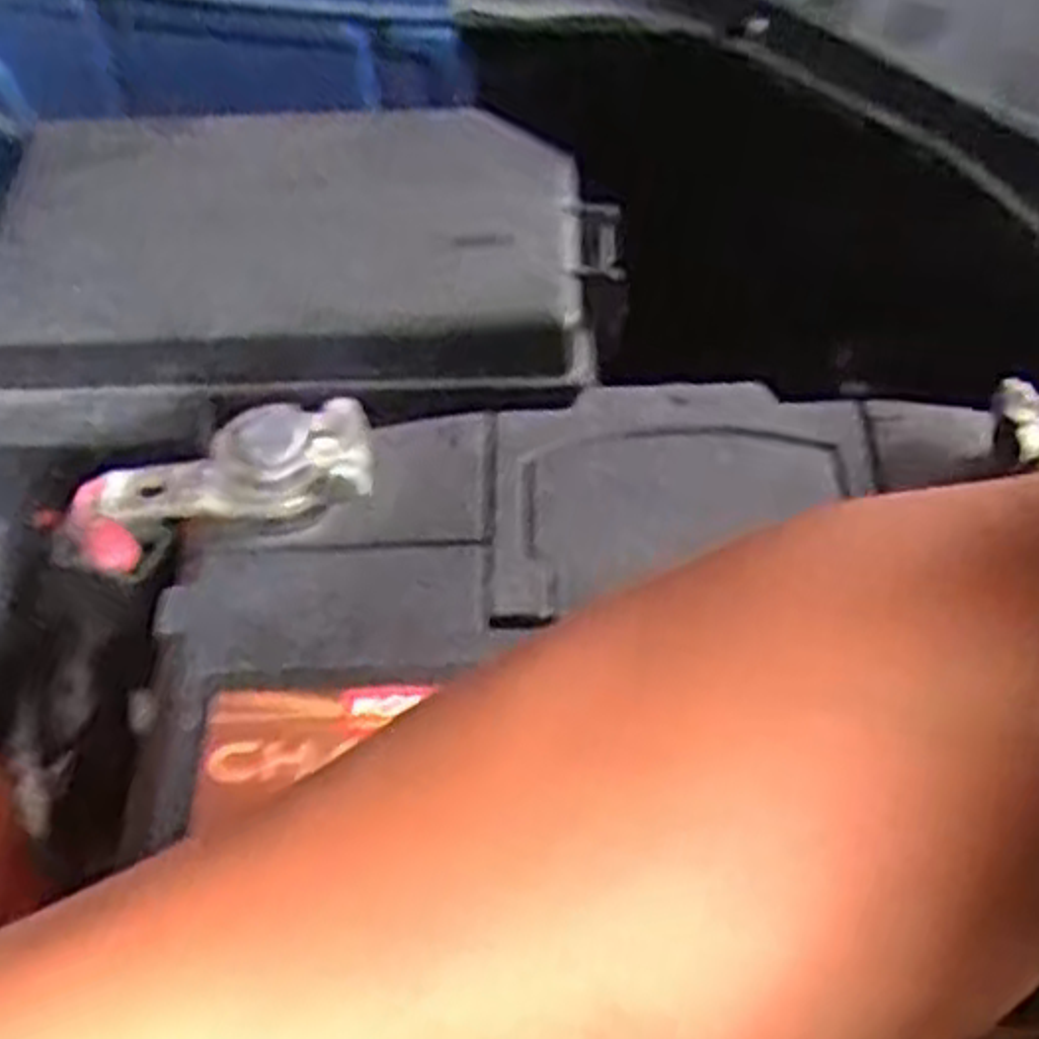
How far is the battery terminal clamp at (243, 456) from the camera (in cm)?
32.8
